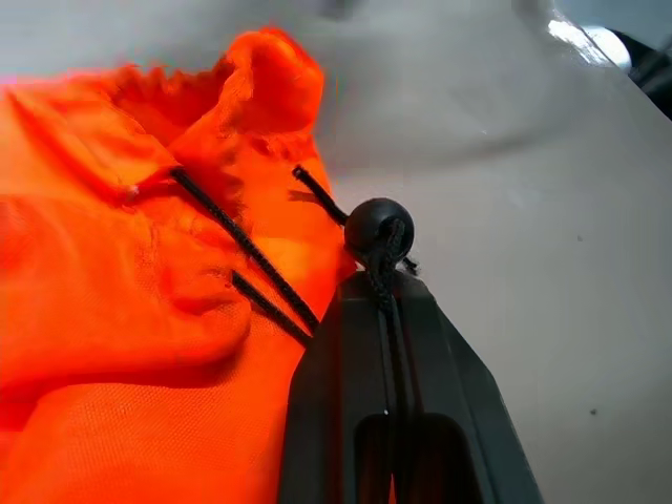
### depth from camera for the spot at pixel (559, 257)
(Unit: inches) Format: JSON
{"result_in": 4.6}

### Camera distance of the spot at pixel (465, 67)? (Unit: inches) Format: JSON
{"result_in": 6.1}

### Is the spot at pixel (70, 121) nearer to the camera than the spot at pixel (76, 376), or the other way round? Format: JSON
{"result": "spot at pixel (76, 376)"}

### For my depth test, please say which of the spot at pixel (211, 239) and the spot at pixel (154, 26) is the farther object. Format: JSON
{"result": "spot at pixel (154, 26)"}

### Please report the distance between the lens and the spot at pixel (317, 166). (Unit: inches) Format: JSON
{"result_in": 4.9}

